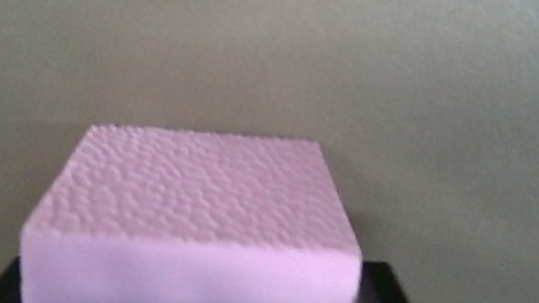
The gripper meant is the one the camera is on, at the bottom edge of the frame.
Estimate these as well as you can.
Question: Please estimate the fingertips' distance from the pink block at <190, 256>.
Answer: approximately 0.071 m

